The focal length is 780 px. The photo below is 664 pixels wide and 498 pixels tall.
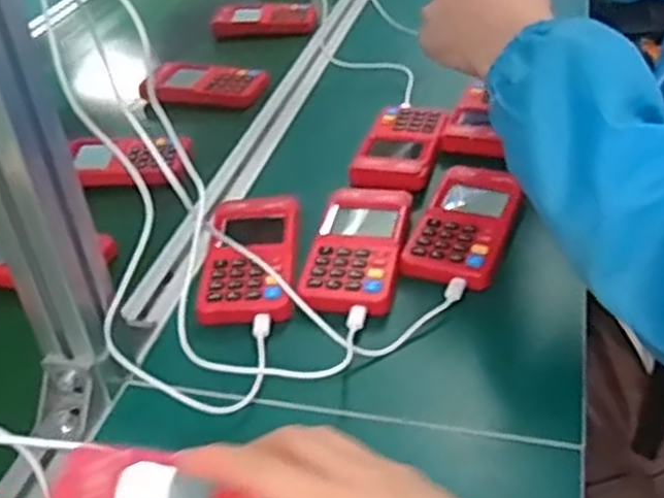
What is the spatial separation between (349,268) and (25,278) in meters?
0.229

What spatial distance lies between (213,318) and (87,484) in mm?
255

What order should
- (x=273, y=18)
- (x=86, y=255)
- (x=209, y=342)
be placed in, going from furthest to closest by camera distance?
(x=273, y=18)
(x=209, y=342)
(x=86, y=255)

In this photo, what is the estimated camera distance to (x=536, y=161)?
1.616ft

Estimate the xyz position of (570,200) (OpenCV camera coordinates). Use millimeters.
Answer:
(145, -29, 475)

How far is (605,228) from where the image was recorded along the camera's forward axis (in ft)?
1.509

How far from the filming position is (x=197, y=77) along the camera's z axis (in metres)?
0.932

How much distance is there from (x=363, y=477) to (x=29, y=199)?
0.789 ft

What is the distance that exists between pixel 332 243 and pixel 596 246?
213mm

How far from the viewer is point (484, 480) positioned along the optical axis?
1.697 feet

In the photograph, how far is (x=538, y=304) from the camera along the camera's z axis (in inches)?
22.53

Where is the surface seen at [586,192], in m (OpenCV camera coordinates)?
(0.151, -0.034, 0.464)

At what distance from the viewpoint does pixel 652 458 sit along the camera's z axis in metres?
0.720

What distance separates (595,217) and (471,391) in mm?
158

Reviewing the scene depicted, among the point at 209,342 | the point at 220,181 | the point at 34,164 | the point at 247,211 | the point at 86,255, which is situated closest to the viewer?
the point at 34,164

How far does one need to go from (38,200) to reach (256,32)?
699 mm

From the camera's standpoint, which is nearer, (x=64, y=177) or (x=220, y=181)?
(x=64, y=177)

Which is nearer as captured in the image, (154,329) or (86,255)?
(86,255)

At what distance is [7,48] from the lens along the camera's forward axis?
390 mm

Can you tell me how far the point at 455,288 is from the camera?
569 mm

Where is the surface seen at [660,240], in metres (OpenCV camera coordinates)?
(0.186, -0.005, 0.444)

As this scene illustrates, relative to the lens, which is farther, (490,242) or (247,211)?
(247,211)

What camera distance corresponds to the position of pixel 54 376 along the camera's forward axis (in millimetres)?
505
